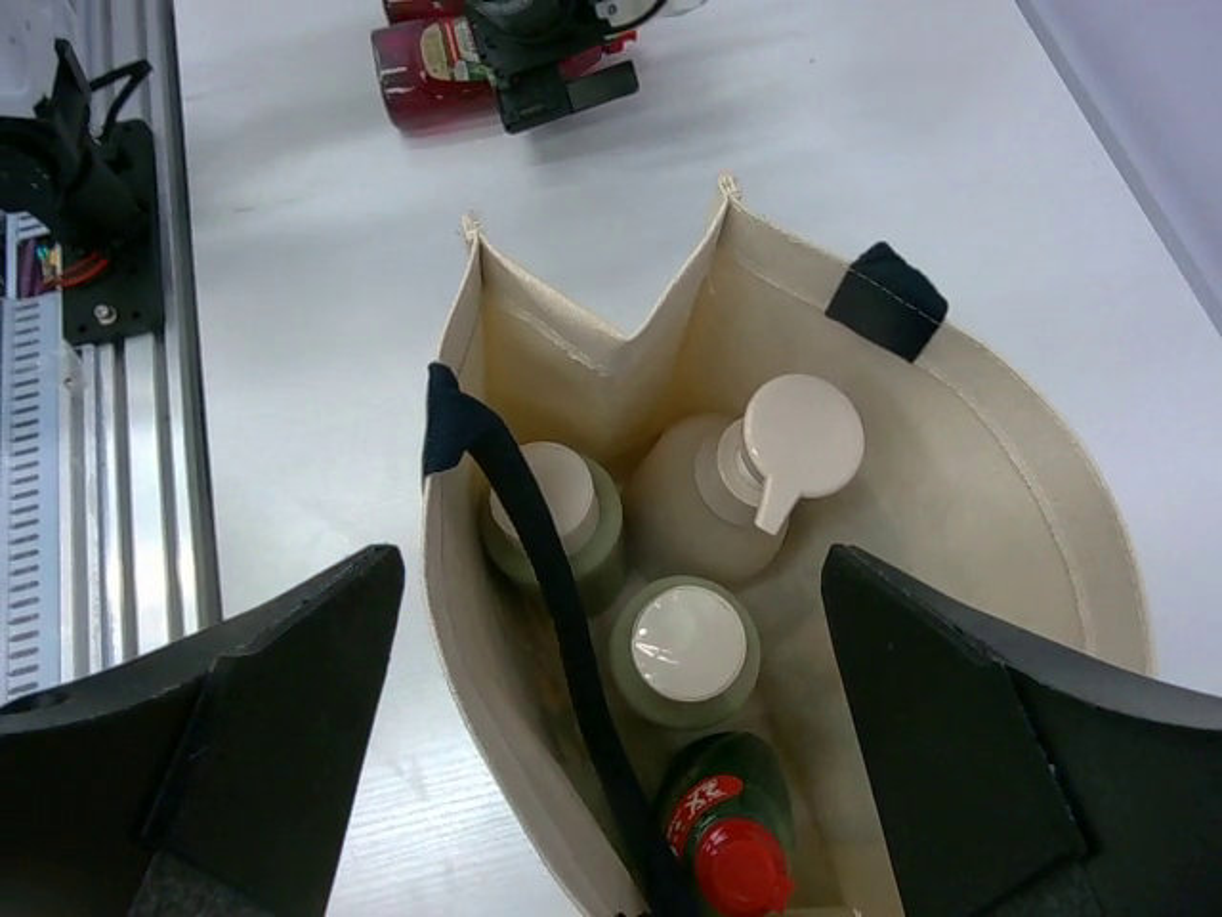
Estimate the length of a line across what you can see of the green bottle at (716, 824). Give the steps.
Actual span ≈ 5.0 cm
Edges: (661, 824), (793, 824)
Span in the image = 793 − 661 = 132 px
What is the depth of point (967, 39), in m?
0.614
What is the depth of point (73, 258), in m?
0.551
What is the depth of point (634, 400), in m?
0.318
